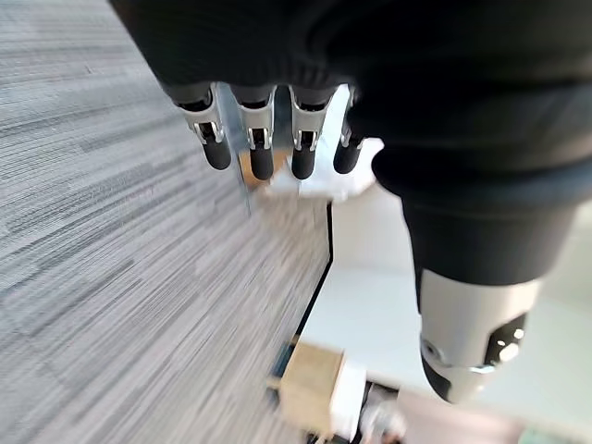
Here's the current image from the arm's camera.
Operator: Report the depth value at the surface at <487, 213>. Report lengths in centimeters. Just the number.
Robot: 7.0
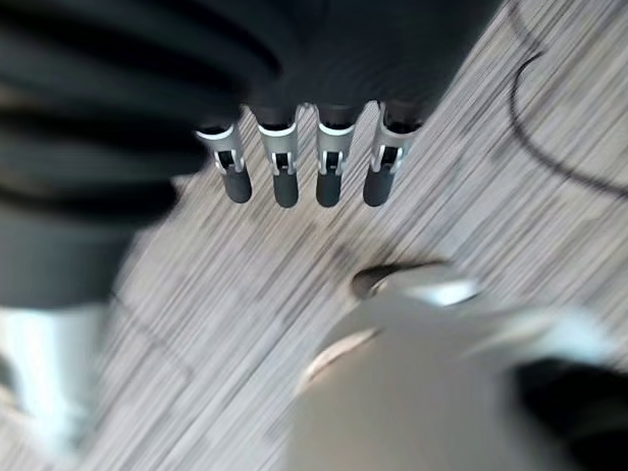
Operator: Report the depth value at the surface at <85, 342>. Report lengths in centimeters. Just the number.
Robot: 12.1
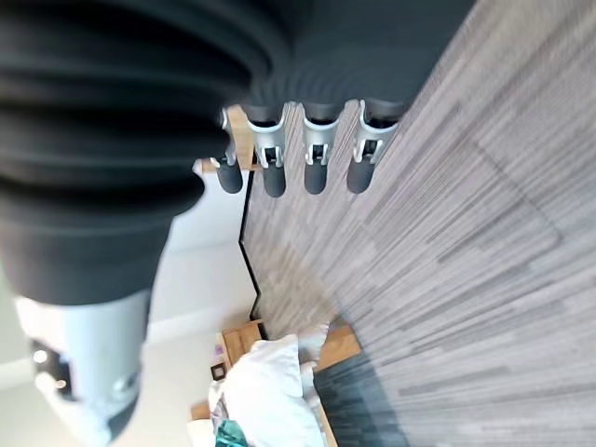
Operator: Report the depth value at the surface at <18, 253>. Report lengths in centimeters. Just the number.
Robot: 8.1
